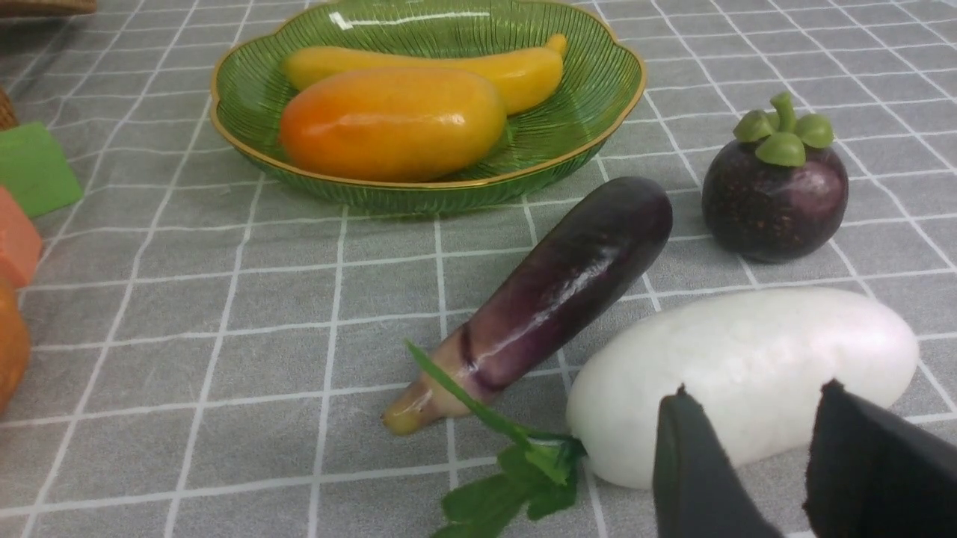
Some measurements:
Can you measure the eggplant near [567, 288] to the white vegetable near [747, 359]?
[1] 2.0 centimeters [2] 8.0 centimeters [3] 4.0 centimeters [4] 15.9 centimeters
2
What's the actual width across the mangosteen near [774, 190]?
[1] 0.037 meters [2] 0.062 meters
2
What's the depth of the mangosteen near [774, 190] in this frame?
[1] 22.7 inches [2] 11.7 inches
2
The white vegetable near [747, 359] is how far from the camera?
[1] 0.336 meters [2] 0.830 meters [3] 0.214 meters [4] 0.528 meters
3
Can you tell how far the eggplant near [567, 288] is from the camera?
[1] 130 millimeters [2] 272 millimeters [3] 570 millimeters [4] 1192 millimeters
2
